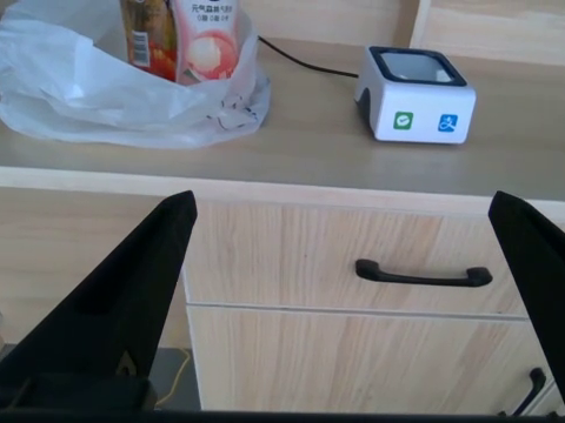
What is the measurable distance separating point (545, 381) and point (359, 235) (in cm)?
36.1

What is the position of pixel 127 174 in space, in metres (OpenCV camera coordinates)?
(-0.121, -0.029, 0.312)

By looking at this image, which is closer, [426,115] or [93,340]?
[93,340]

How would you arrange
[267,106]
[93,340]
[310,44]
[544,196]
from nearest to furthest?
1. [93,340]
2. [544,196]
3. [267,106]
4. [310,44]

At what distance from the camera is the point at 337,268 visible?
1.186ft

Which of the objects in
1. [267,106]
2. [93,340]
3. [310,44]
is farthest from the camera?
[310,44]

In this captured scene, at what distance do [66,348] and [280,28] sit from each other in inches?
28.17

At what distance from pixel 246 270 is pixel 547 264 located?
0.30 m

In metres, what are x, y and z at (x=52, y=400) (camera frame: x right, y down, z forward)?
(-0.037, 0.031, 0.064)

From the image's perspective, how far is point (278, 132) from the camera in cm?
36.1

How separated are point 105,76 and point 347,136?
20.5cm

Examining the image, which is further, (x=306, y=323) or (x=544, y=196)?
(x=306, y=323)

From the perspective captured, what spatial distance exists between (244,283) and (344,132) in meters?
0.18

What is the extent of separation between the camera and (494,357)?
452 mm

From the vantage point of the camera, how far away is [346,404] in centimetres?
53.8

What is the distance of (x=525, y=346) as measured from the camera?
0.43 meters

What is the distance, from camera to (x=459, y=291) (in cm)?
37.7

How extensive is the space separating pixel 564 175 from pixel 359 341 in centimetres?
27.5

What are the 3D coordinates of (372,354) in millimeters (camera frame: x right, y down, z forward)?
(111, 176, 454)

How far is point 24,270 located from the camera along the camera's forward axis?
0.98 meters

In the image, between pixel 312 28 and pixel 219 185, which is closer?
pixel 219 185

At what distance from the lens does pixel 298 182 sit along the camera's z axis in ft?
1.00

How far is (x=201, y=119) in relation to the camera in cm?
33.5
